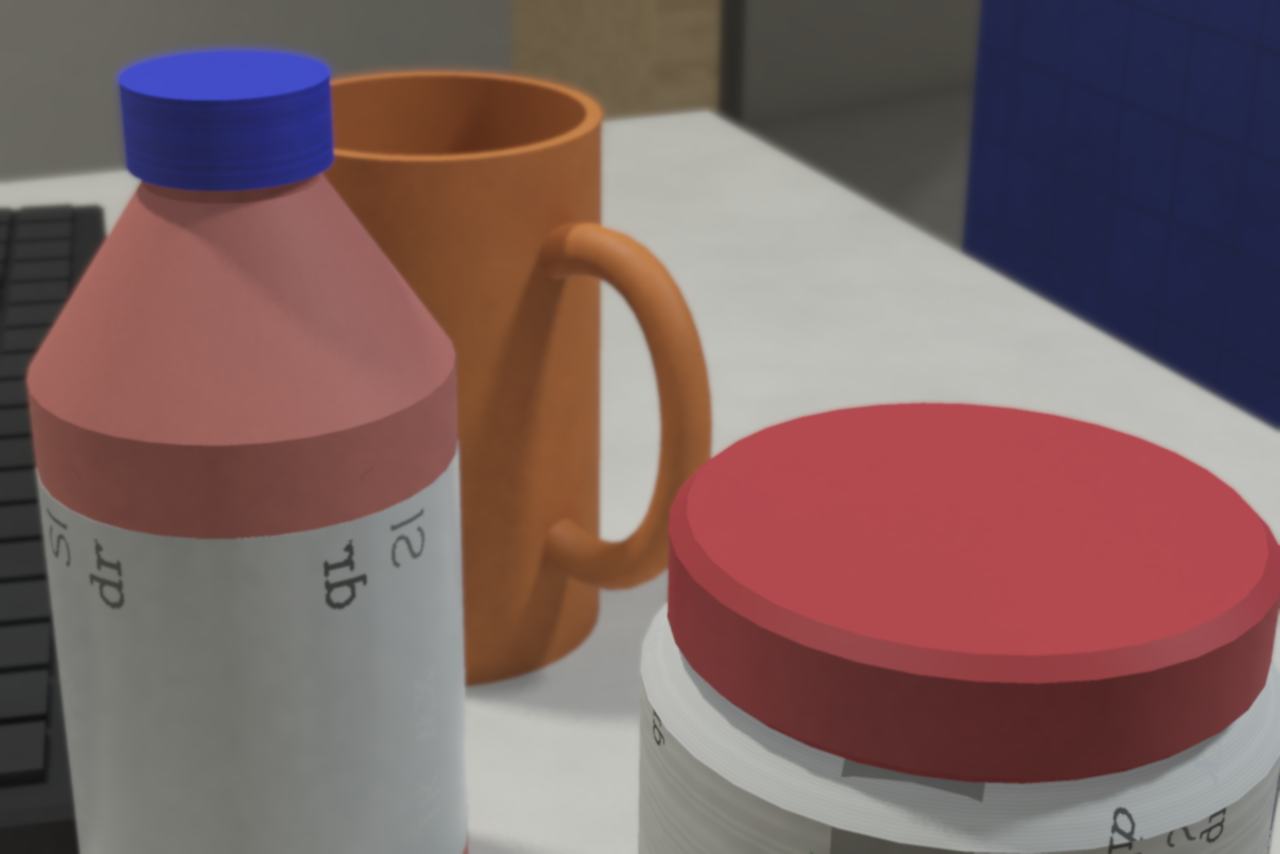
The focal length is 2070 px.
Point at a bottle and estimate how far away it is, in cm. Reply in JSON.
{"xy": [251, 495], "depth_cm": 29.1}
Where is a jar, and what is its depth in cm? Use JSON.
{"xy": [960, 645], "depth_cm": 20.7}
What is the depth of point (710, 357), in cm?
59.6
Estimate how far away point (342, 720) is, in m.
0.310
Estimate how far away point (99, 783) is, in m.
0.319
